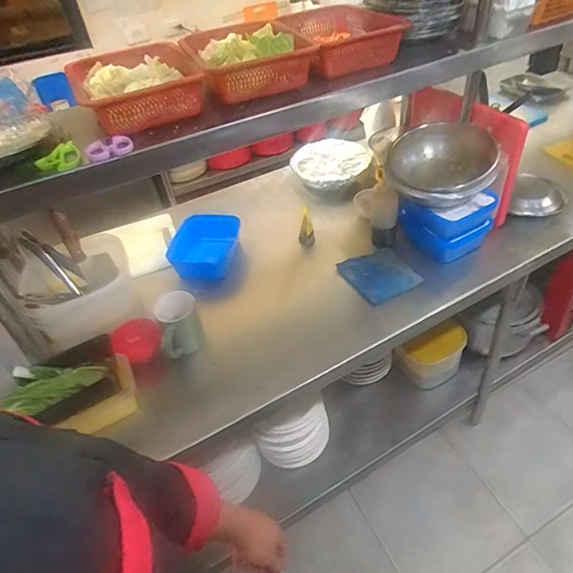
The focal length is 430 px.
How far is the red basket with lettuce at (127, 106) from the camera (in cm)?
83.6
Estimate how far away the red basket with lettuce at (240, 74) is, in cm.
89.2
